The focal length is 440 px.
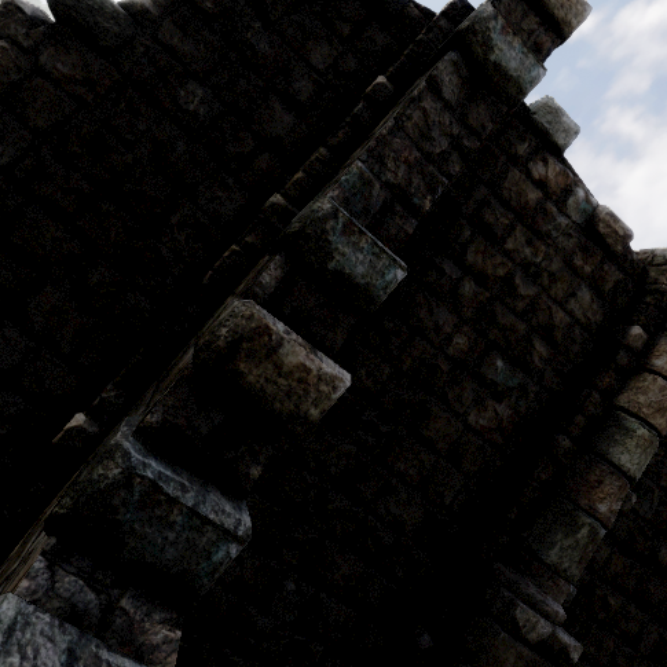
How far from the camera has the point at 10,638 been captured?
142cm

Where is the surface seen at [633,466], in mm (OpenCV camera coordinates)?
(3339, 1478, 5314)

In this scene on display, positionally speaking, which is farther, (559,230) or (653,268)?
(653,268)

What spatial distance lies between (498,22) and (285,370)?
3.55 m

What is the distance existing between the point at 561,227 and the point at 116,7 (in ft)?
17.7

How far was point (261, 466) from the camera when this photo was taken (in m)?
2.64

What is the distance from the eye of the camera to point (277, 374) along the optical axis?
96.0 inches

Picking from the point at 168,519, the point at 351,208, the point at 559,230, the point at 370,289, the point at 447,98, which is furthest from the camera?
the point at 559,230

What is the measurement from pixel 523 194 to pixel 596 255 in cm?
130

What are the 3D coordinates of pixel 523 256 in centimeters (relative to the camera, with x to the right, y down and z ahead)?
(226, -94, 543)

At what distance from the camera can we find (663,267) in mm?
5969

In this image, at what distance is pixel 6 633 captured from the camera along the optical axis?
4.67 feet

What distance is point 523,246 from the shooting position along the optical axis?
213 inches

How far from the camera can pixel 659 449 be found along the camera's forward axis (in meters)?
6.31

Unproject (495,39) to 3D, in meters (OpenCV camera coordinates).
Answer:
(1.37, -2.52, 3.71)

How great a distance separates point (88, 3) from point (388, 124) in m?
2.94

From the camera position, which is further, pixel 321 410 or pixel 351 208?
pixel 351 208

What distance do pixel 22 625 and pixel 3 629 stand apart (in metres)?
0.07

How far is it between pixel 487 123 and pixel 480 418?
3257 mm

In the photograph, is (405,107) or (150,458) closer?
(150,458)

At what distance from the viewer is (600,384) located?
5562mm

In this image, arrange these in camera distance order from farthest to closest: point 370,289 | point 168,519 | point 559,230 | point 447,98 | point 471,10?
point 559,230
point 471,10
point 447,98
point 370,289
point 168,519

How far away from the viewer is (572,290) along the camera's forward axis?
5696 millimetres
